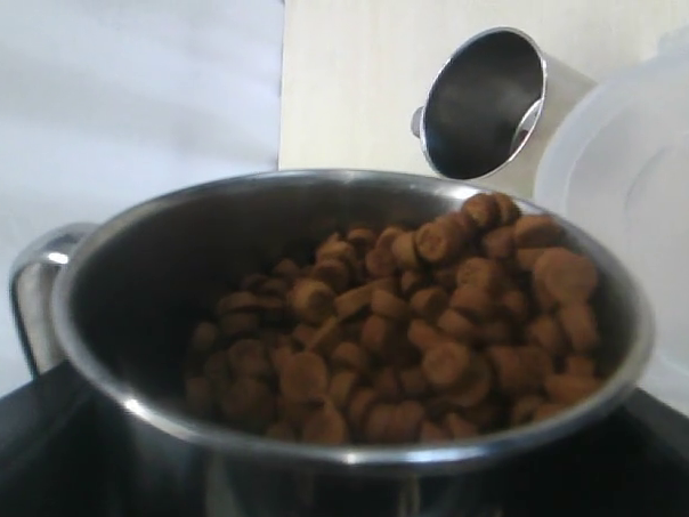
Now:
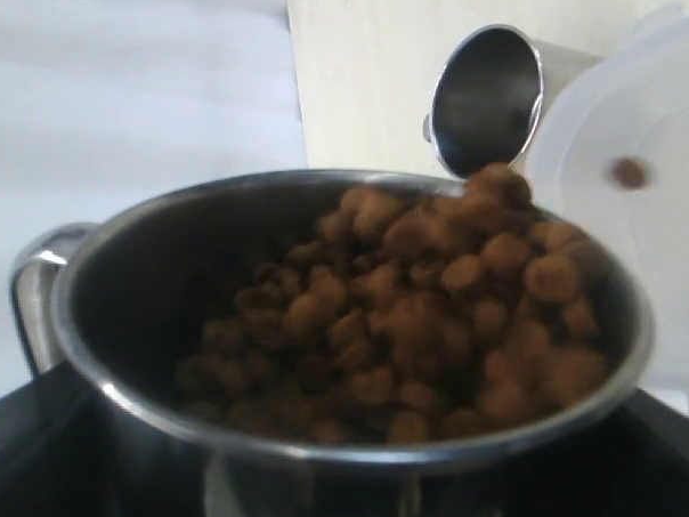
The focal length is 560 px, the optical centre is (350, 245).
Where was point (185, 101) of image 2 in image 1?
[164, 52]
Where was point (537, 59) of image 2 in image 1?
[543, 69]
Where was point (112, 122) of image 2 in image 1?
[83, 59]
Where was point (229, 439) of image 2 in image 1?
on the gripper
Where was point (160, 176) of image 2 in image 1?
[125, 124]
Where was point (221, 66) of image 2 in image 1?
[208, 24]
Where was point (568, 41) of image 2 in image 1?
[567, 61]
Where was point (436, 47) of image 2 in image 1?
[433, 45]
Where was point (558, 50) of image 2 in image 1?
[562, 66]
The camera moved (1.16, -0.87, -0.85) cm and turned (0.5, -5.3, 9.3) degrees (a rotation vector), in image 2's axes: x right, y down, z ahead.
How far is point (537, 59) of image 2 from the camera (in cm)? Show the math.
Same point in image 1: (543, 69)
Lens distortion: small
Corrected for the turn = (543, 69) rotated by (-0.5, 5.3, -9.3) degrees = (570, 34)
Shift in x = 570 − 537 = 33 px
Pixels from centre = 570 − 350 = 220 px
Depth = (focal length × move right − pixels from centre × move ahead) / shift = (560 × 1.16 − 220 × (-0.85)) / 33 = (649.6 − (-187)) / 33 = 836.6 / 33 = 25.4 cm
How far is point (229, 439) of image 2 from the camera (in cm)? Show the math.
Same point in image 1: it moves with the camera, so can't triangulate
Estimated depth ≈ 6.3 cm
